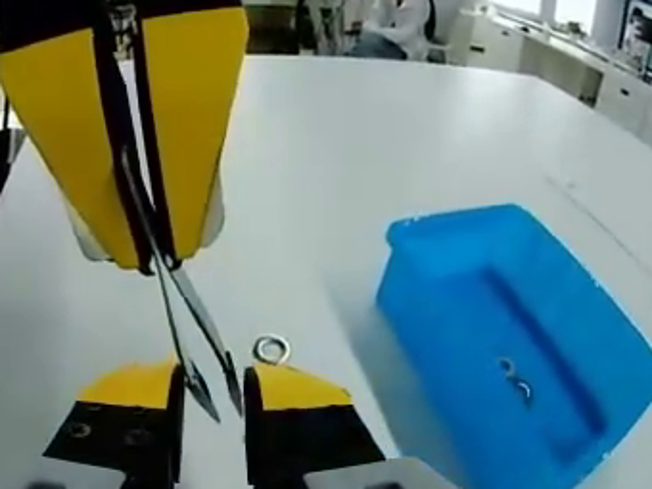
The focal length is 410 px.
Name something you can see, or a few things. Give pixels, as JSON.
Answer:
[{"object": "tweezers", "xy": [206, 323]}]

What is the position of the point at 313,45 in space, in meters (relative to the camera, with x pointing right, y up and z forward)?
(-0.029, 1.140, 2.156)

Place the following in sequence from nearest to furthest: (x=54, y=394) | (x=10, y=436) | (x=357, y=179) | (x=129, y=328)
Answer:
(x=10, y=436) → (x=54, y=394) → (x=129, y=328) → (x=357, y=179)

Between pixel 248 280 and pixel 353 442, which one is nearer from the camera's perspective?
pixel 353 442

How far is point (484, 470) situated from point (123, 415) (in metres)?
0.163

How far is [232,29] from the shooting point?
0.064 metres

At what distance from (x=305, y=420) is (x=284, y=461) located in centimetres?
1.6

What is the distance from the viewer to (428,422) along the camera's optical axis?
190mm

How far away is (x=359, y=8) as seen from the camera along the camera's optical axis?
2.091 m

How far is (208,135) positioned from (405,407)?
177 millimetres

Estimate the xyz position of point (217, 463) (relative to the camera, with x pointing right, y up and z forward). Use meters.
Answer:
(-0.040, -0.096, 0.154)

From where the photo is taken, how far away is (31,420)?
13.8 centimetres

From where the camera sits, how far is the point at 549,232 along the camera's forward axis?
0.245m

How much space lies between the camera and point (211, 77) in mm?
64

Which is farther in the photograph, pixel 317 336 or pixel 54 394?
pixel 317 336

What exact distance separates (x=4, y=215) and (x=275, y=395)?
268 millimetres

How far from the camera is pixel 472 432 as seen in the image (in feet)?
0.558

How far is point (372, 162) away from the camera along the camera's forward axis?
39.1cm
